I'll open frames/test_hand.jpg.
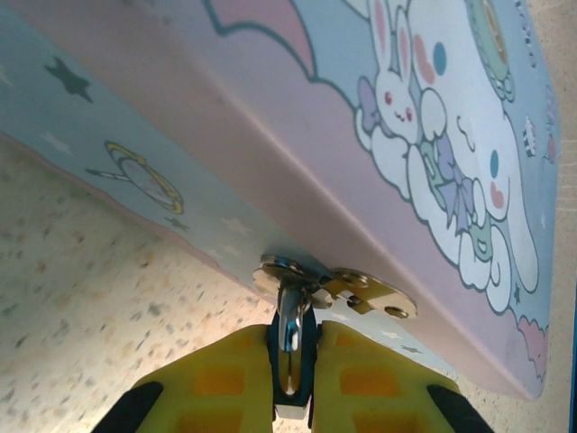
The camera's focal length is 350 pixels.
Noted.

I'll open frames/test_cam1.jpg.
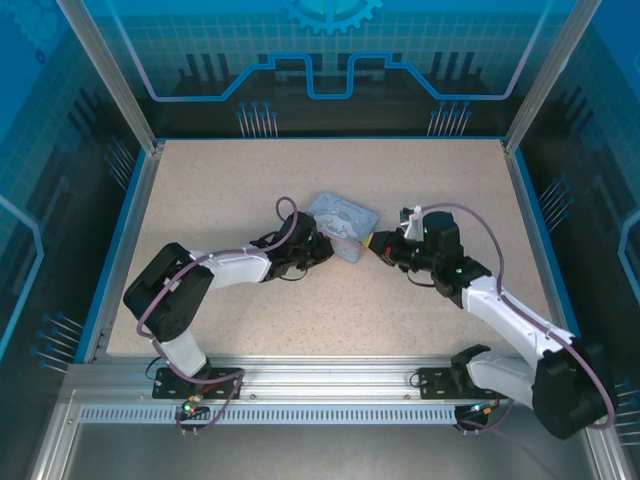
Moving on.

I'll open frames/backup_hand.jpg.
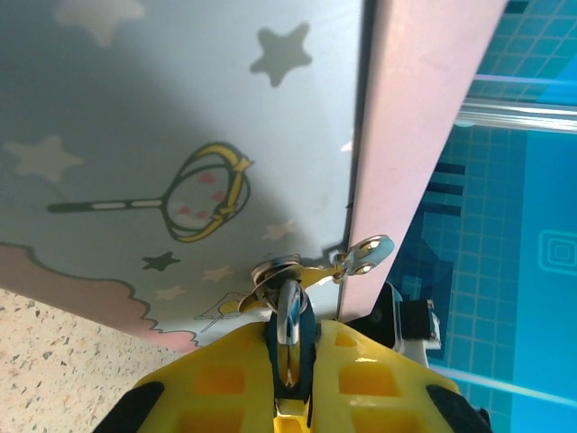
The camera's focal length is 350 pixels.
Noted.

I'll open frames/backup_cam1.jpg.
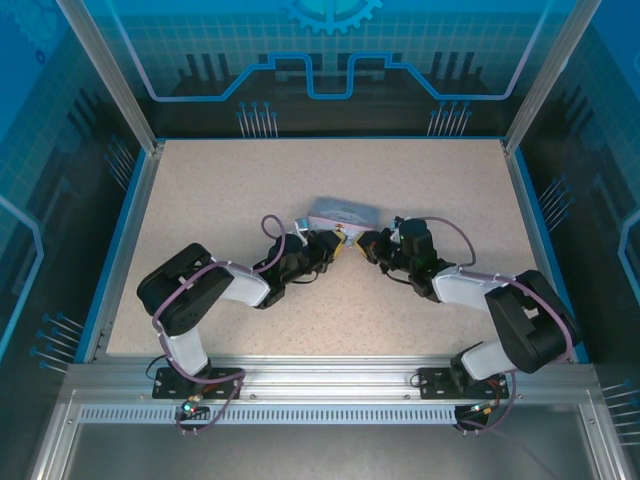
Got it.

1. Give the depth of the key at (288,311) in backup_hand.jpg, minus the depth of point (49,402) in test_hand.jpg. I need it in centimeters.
-2.8 centimetres
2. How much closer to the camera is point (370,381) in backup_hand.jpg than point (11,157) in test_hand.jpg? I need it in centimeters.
2.5 centimetres
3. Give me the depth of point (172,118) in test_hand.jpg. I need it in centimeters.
4.4 centimetres
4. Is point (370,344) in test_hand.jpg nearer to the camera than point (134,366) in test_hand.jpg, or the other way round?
point (370,344) in test_hand.jpg
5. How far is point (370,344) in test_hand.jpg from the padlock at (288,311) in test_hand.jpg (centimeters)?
2.2 centimetres
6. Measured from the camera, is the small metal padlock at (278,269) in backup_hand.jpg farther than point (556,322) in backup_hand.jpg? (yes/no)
no
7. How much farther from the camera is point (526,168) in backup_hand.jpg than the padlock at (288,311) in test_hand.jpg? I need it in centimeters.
59.9 centimetres
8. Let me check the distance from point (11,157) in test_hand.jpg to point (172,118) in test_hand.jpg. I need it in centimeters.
7.9 centimetres
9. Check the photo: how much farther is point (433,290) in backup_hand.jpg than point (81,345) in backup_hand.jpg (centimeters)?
47.7 centimetres
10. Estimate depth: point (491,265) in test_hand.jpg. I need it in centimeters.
8.8 centimetres
